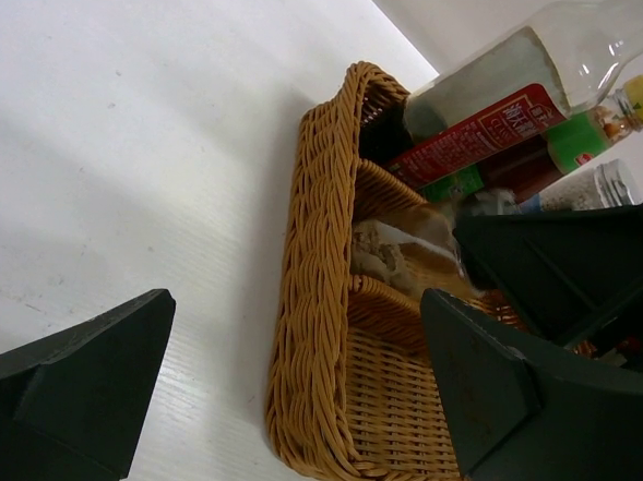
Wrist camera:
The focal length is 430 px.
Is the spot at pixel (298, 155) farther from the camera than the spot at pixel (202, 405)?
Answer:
Yes.
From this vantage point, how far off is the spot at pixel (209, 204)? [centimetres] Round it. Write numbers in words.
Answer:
Twenty-six centimetres.
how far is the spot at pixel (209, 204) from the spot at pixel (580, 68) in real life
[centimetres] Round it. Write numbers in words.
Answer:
Twenty-three centimetres.
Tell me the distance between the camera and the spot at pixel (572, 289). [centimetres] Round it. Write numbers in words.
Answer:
Eighteen centimetres.
